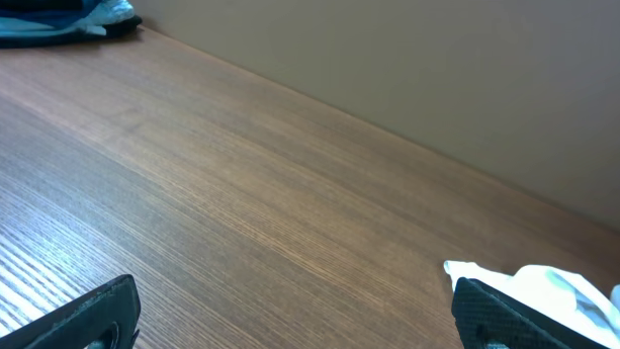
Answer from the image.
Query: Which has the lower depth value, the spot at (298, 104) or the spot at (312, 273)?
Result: The spot at (312, 273)
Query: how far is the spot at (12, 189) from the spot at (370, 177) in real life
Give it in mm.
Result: 407 mm
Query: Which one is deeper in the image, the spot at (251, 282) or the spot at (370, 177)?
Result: The spot at (370, 177)
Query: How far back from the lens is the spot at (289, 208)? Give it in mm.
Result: 378 mm
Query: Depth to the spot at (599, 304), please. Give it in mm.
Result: 342 mm
